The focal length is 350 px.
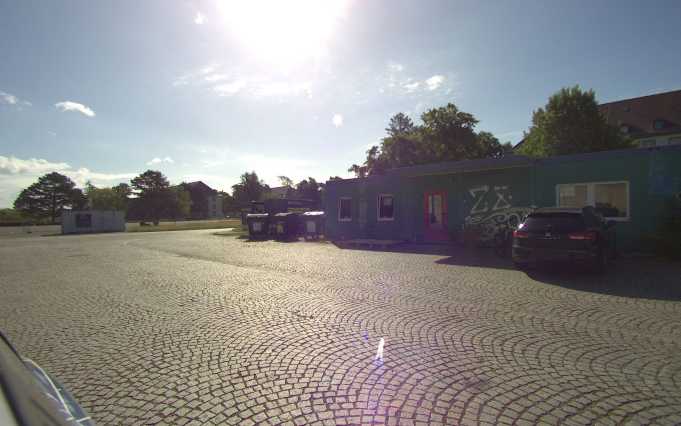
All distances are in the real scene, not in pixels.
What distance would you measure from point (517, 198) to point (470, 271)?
526 centimetres

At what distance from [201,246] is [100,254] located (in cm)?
444

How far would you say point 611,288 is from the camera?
20.6ft

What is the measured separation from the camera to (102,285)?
7.78 metres

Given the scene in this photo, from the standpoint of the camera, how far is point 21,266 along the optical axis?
1172cm

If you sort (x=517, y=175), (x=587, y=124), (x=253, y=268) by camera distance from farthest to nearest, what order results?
(x=587, y=124), (x=517, y=175), (x=253, y=268)

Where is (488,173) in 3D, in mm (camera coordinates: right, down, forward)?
(5574, -1362, 12889)

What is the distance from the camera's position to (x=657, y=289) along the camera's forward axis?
607 cm

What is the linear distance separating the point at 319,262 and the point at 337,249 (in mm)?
3662

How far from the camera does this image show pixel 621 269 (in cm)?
796

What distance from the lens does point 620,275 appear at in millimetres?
7343

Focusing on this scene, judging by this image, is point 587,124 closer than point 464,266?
No

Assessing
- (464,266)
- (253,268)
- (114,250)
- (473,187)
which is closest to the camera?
(464,266)

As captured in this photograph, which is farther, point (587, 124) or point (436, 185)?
point (587, 124)

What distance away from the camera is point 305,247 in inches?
615

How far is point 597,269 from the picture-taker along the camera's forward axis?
23.6 ft

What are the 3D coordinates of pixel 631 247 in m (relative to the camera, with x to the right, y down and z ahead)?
(8.53, 1.00, 10.18)

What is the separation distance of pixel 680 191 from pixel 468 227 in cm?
577

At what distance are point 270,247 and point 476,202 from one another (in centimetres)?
888

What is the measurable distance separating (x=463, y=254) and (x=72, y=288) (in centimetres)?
1047

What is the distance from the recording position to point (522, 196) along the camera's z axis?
12.1 metres

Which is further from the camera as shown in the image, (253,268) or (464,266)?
(253,268)

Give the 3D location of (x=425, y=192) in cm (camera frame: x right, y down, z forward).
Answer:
(372, -75, 1454)
